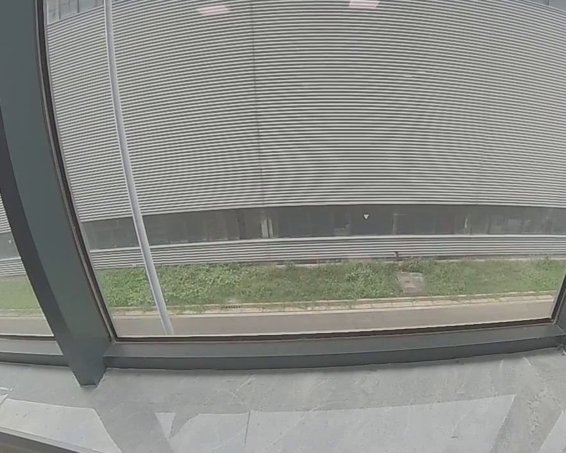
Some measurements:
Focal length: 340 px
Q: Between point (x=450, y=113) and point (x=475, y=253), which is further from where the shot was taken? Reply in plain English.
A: Point (x=475, y=253).
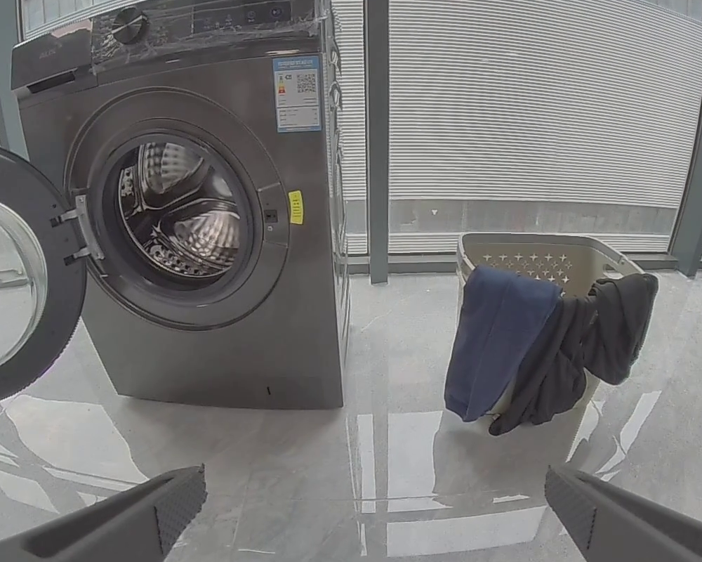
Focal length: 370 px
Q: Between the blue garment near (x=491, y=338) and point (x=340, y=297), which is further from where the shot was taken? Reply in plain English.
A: Point (x=340, y=297).
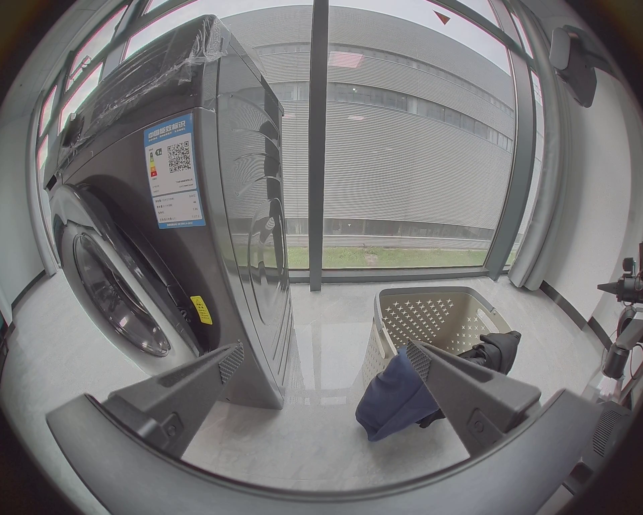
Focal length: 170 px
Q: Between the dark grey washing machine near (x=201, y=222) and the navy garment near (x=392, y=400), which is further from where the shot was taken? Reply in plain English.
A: The navy garment.
